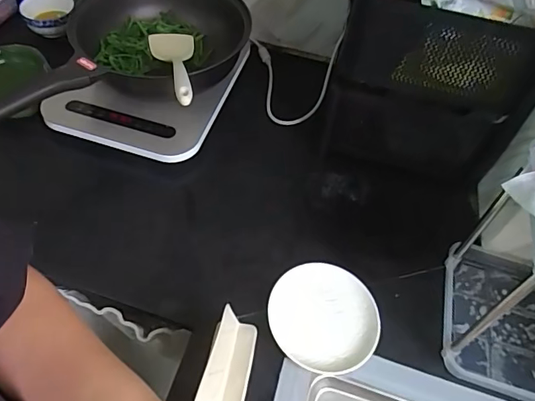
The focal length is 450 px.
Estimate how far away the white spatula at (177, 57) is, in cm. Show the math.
Edges: (182, 33), (182, 106)
True size ≈ 12.3 cm
Size in pixels = 106 − 33 = 73 px
Depth = focal length × true size ÷ size in pixels = 450 × 12.3 ÷ 73 = 75.8 cm
